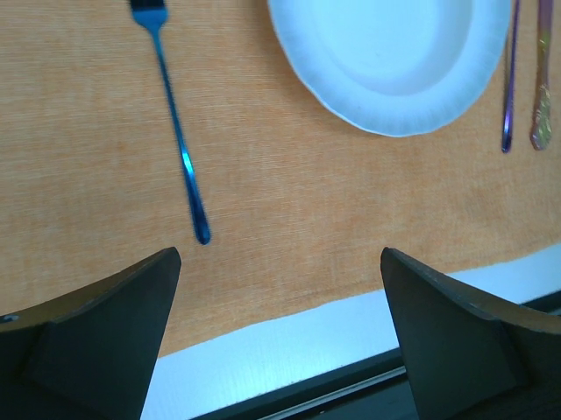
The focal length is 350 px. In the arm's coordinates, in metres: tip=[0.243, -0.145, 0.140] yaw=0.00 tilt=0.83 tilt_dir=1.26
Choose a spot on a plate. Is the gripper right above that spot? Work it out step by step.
Plate: pixel (398, 67)
Where the gripper would land: (230, 220)
Gap right in the picture ≈ 0.139 m
Gap up in the picture ≈ 0.124 m
Picture right, in the arm's axes = (cos(yaw), sin(yaw)) = (cos(0.00), sin(0.00)) = (1.000, 0.000)
Picture up, in the arm's axes = (-sin(yaw), cos(yaw)) = (0.000, 1.000)
Move = gap right × picture right + gap up × picture up = 0.139 × (1.000, 0.000) + 0.124 × (0.000, 1.000) = (0.139, 0.124) m
New position = tip + move = (0.243, -0.145) + (0.139, 0.124) = (0.382, -0.021) m
Length of the move = √(0.139² + 0.124²) = 0.186 m
Lined up (within 0.02 m)? 0.186 ≥ 0.02, so no
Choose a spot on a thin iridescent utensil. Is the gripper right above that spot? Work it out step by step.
Thin iridescent utensil: pixel (540, 137)
Where the gripper would land: (230, 220)
Gap right in the picture ≈ 0.326 m
Gap up in the picture ≈ 0.075 m
Picture right, in the arm's axes = (cos(yaw), sin(yaw)) = (cos(0.00), sin(0.00)) = (1.000, 0.000)
Picture up, in the arm's axes = (-sin(yaw), cos(yaw)) = (0.000, 1.000)
Move = gap right × picture right + gap up × picture up = 0.326 × (1.000, 0.000) + 0.075 × (0.000, 1.000) = (0.326, 0.075) m
New position = tip + move = (0.243, -0.145) + (0.326, 0.075) = (0.569, -0.070) m
Length of the move = √(0.326² + 0.075²) = 0.335 m
Lined up (within 0.02 m)? 0.335 ≥ 0.02, so no
